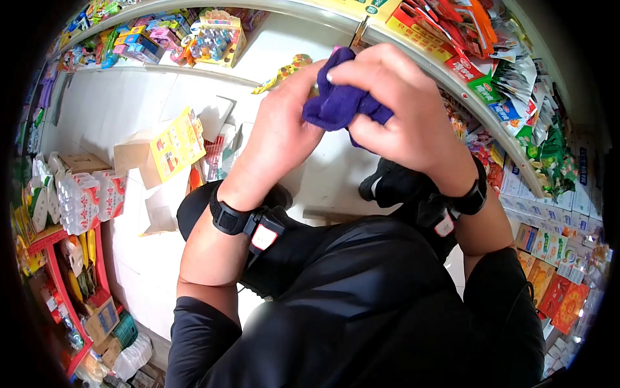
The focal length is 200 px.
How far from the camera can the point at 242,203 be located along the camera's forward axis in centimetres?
20.8

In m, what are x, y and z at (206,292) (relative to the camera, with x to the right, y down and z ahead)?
(-0.149, 0.131, 0.224)

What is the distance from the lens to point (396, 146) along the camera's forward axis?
149 mm

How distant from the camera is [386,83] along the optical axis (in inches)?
4.43

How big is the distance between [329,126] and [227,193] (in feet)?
0.43

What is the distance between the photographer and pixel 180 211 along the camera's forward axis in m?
0.31

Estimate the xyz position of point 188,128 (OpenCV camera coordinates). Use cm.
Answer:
(-48.5, -26.5, 61.7)

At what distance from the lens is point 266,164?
19.3 cm

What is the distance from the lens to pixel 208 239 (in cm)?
22.2

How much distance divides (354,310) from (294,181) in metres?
0.66

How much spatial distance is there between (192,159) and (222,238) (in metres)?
0.60

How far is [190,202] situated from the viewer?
0.31m

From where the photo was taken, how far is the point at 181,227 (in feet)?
0.99

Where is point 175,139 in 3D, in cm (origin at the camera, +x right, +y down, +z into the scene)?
(-56.7, -23.7, 64.4)

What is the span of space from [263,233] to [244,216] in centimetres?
3.0

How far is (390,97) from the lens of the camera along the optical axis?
0.12 meters

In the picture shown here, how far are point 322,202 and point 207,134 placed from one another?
587mm
